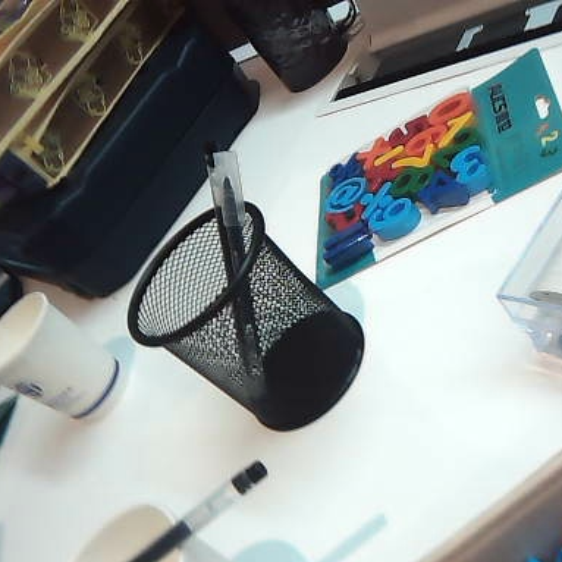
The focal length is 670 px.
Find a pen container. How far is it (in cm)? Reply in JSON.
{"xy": [222, 300], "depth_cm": 30.5}
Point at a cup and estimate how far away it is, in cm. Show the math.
Position in the image: (35, 352)
Edge pixels: (24, 395), (82, 330)
Apparent size = √((82 - 24)² + (395 - 330)²) = 87 px
Physical size ≈ 6.0 cm
Distance from the camera = focal length × physical size / apparent size = 670 × 6.0 / 87 = 46.2 cm
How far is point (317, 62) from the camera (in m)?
0.629
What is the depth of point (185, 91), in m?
0.630
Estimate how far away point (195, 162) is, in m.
0.647
